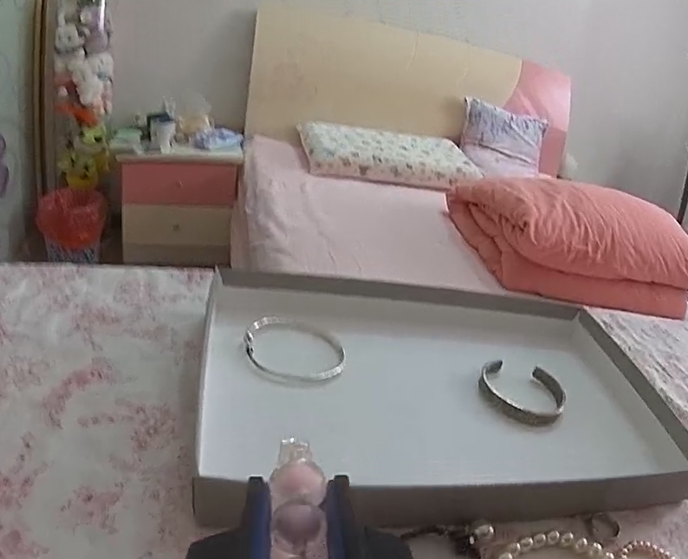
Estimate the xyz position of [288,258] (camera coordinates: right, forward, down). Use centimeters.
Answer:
(-12.8, 122.8, -4.9)

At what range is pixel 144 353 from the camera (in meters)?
0.337

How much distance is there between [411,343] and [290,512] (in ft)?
0.971

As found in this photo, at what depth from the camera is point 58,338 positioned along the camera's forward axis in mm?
333

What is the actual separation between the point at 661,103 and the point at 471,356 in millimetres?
2922

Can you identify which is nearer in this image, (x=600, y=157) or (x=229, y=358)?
(x=229, y=358)

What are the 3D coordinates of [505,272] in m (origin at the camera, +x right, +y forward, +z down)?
(0.412, 1.319, -0.026)

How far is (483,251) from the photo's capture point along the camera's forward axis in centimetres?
144.9

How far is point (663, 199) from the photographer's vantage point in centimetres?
280.6

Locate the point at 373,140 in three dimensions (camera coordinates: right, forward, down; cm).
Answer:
(11.7, 202.4, -54.1)

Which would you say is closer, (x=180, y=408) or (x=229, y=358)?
(x=180, y=408)

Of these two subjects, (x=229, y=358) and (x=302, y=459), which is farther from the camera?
(x=229, y=358)

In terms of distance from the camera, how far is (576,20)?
2227mm

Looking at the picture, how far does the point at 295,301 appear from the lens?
1.326ft

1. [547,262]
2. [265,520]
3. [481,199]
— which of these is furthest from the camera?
[481,199]

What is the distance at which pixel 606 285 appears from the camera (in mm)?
1288

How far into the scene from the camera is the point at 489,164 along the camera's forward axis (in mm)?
2155

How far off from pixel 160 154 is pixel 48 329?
5.379 feet

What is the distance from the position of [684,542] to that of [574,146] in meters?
2.630

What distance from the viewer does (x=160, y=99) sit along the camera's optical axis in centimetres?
205.8

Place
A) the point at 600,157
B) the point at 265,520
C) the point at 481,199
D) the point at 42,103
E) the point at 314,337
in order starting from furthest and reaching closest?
1. the point at 600,157
2. the point at 42,103
3. the point at 481,199
4. the point at 314,337
5. the point at 265,520

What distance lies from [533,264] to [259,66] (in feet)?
4.500

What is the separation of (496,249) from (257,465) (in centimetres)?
124.5
